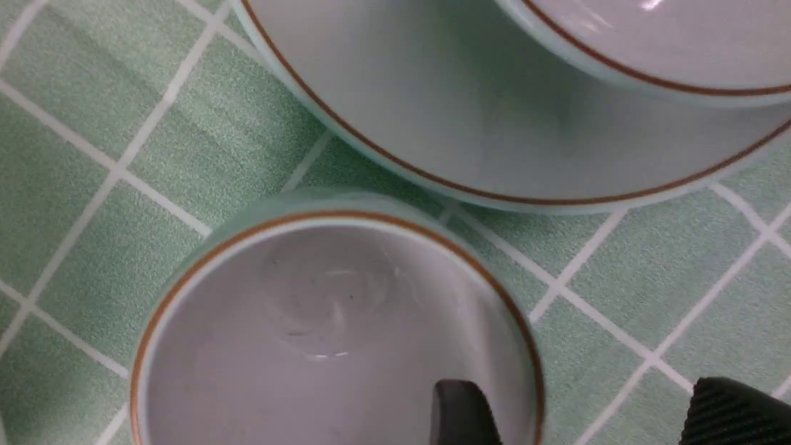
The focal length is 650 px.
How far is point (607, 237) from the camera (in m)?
0.184
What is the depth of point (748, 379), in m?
0.196
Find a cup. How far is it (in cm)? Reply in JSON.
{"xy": [332, 306], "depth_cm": 18.6}
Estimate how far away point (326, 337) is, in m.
0.187
